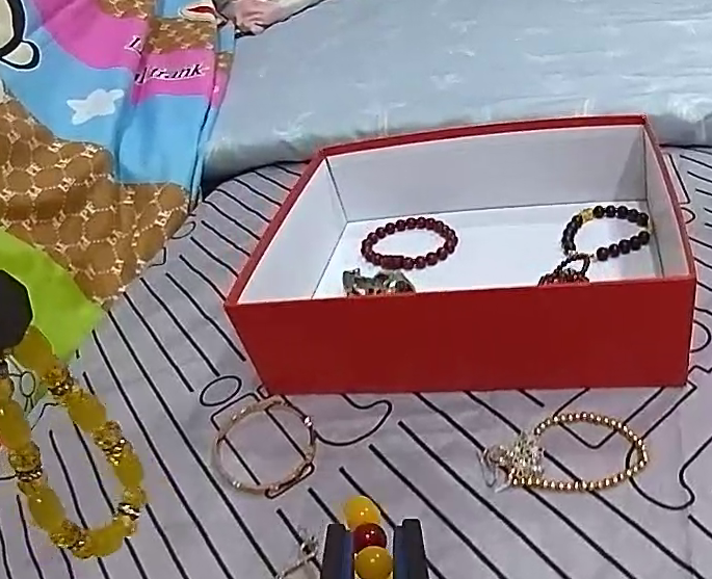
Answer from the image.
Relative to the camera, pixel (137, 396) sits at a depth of 15.4 in.
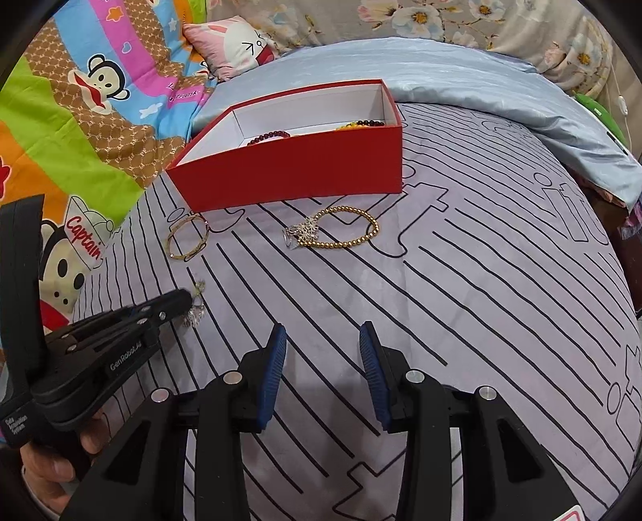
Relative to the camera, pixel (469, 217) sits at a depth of 7.0 in.
